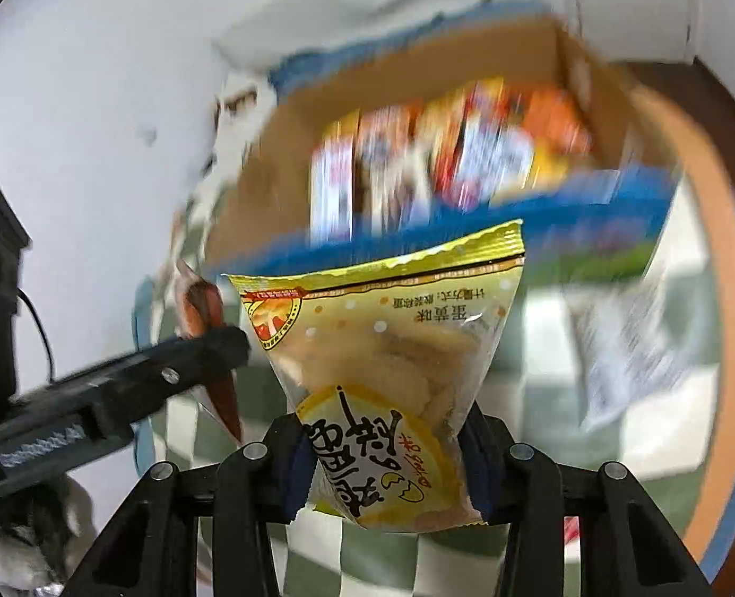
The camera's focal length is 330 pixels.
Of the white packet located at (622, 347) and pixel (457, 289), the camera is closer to pixel (457, 289).
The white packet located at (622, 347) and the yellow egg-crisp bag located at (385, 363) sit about 174 mm from each other.
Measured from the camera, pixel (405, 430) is 85 mm away.
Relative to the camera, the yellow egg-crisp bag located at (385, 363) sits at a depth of 86 mm.
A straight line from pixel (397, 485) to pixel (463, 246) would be 74 mm long.
